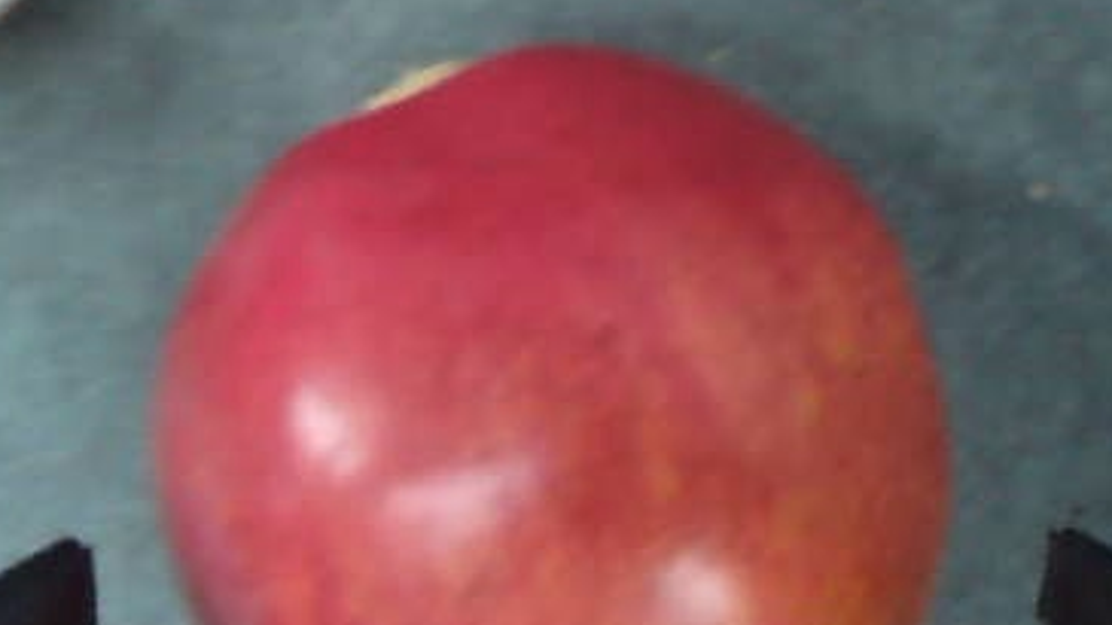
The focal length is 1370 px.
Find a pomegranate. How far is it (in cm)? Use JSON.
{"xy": [549, 422], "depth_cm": 10.5}
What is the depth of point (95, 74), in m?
0.186
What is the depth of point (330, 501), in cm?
10.9
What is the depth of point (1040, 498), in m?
0.173
